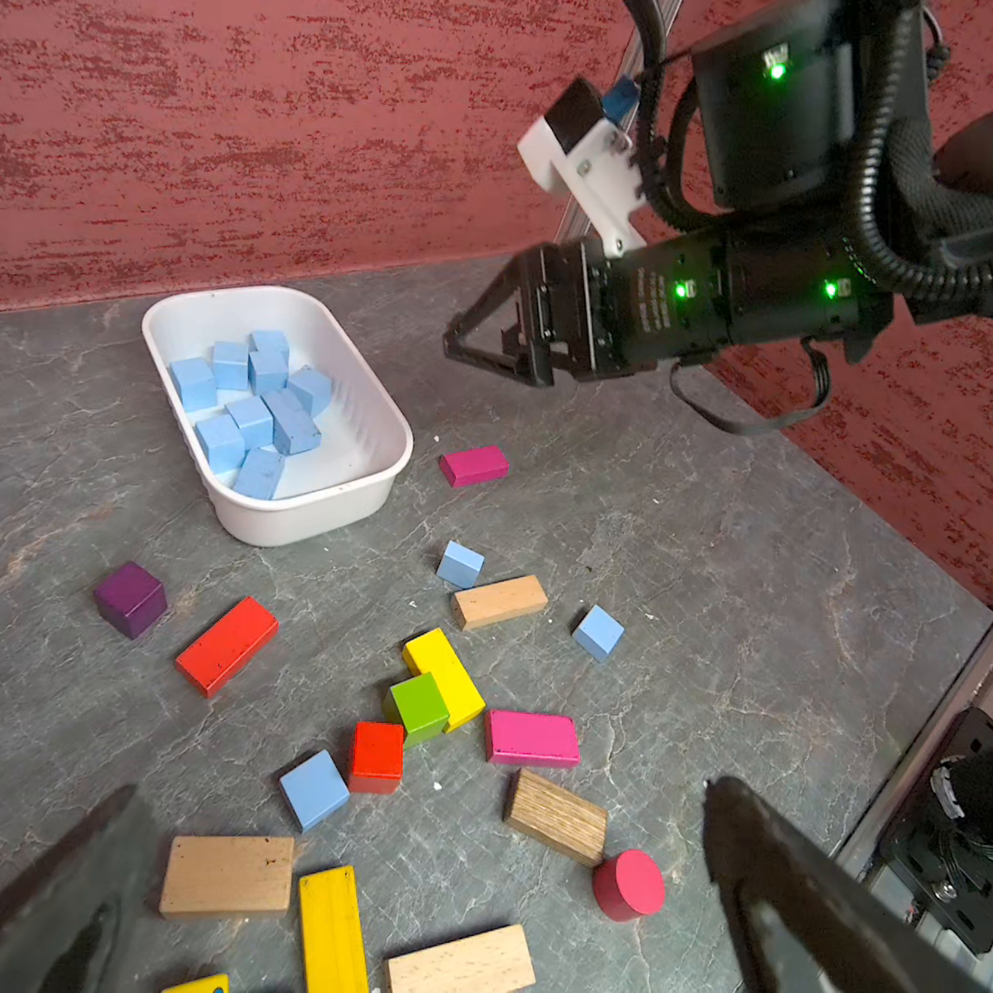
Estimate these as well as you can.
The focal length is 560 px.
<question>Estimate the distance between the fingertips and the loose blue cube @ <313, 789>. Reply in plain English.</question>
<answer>From the end effector fingertips to the loose blue cube @ <313, 789> it is 0.258 m.</answer>
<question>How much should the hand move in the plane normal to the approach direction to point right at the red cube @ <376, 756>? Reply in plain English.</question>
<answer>To line the gripper up with the red cube @ <376, 756> in its own frame, it should move 0.030 m left and 0.186 m down.</answer>
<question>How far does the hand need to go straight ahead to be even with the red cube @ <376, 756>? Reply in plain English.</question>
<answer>The axial distance from the jaws to the red cube @ <376, 756> is 0.162 m.</answer>
